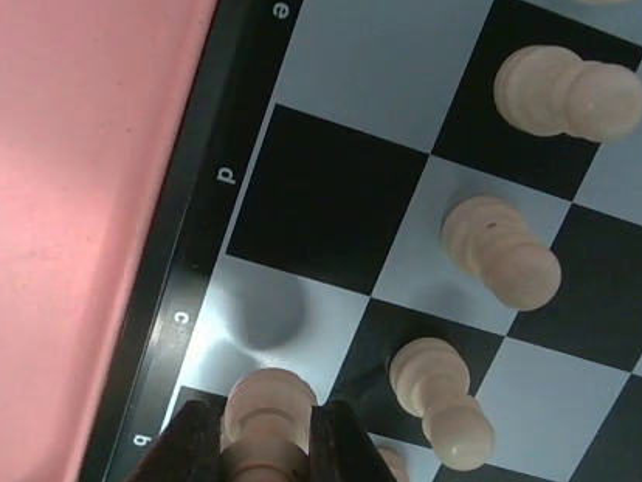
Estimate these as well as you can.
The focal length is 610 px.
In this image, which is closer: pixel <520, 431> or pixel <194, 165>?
pixel <194, 165>

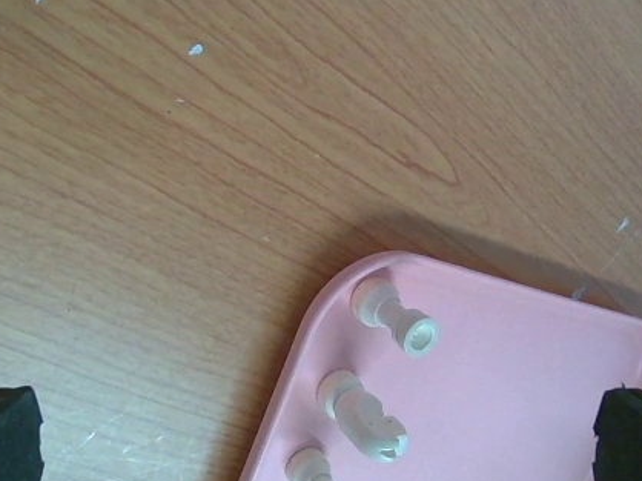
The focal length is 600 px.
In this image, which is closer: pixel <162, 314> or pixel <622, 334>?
pixel <162, 314>

